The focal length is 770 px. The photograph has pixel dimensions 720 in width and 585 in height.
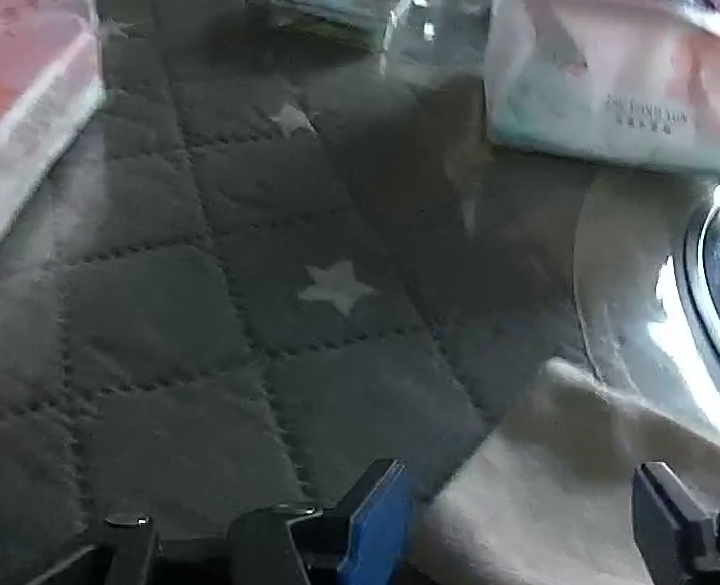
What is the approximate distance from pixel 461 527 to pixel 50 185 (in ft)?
0.609

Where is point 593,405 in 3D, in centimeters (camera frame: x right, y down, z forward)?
(6.1, 3.0, 19.4)

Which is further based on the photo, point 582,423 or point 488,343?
point 488,343

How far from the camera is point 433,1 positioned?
434 millimetres

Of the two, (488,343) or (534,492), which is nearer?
(534,492)

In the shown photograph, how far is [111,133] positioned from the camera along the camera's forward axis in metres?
0.286

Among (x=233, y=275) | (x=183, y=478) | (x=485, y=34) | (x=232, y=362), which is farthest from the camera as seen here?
(x=485, y=34)

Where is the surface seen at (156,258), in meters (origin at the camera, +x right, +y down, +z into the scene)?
(-0.065, -0.011, 0.238)

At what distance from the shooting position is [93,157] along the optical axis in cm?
27.3

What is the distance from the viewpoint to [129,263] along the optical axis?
0.767 ft

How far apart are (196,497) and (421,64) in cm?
25.6

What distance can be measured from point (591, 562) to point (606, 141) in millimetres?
188

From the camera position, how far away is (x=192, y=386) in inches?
7.96

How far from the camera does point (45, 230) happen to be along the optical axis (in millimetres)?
241

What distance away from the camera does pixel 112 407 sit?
193mm

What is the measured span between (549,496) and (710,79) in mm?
199

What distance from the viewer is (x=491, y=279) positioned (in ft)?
0.822

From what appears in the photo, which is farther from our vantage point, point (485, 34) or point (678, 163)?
point (485, 34)

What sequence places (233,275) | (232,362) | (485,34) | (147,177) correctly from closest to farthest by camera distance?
1. (232,362)
2. (233,275)
3. (147,177)
4. (485,34)

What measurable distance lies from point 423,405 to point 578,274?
0.285 ft

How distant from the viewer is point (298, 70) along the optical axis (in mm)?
343

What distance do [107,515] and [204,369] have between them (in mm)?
52

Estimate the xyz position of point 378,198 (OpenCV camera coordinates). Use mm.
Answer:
(7, -34, 277)
